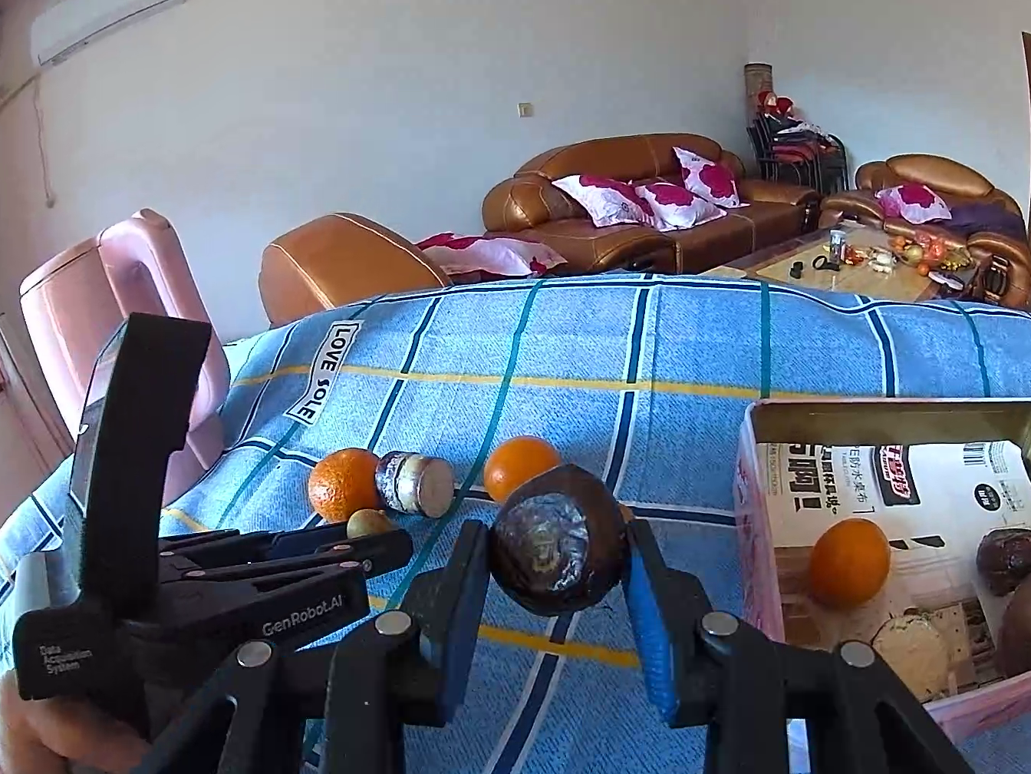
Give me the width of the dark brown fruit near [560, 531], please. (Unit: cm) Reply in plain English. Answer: From the image, the width of the dark brown fruit near [560, 531] is estimated at 3.5 cm.
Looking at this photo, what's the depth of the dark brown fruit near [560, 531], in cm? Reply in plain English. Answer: Seen from the camera, the dark brown fruit near [560, 531] lies at a depth of 10.9 cm.
